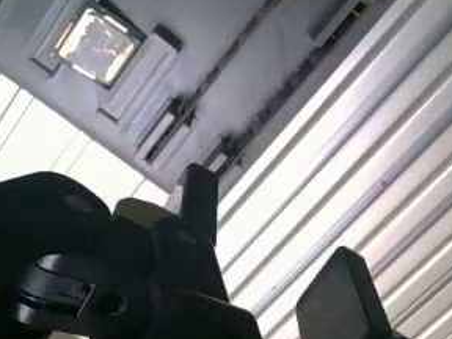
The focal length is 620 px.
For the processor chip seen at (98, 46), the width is 0.03 m.
